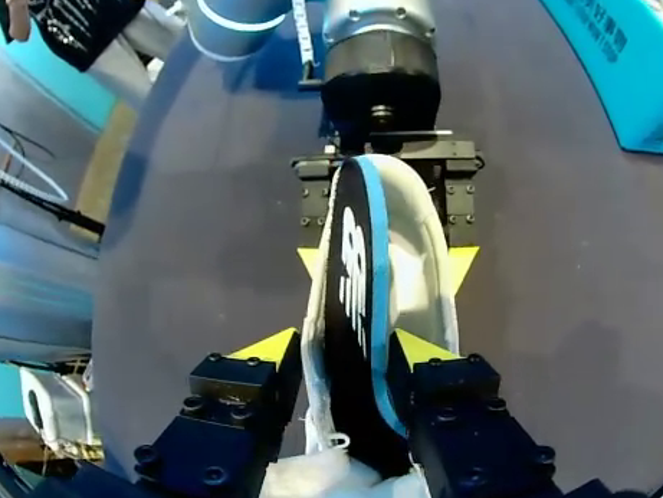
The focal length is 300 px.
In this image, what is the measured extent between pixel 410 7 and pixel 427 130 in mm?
98

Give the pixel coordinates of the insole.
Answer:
[354, 285]

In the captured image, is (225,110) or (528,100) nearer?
(528,100)

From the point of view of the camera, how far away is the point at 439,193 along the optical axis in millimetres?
197

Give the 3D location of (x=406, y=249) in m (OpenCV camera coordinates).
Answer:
(0.037, 0.001, 0.149)

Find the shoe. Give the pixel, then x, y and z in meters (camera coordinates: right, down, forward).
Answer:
(424, 232), at (0.046, -0.008, 0.144)

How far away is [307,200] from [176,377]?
225 millimetres

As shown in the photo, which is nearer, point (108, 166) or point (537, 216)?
point (537, 216)

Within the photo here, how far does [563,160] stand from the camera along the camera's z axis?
0.21m

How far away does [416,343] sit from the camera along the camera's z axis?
0.10 metres

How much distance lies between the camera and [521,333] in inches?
7.75

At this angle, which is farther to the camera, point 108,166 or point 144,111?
point 108,166

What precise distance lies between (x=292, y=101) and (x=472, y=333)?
0.942 ft

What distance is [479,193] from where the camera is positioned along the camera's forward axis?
9.05 inches

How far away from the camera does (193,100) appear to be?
349 millimetres

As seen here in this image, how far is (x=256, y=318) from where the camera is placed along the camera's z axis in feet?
0.83

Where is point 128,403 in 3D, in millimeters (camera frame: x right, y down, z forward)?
(-244, 192, 270)

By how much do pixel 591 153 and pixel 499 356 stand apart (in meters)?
0.22

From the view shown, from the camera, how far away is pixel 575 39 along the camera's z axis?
0.696 feet
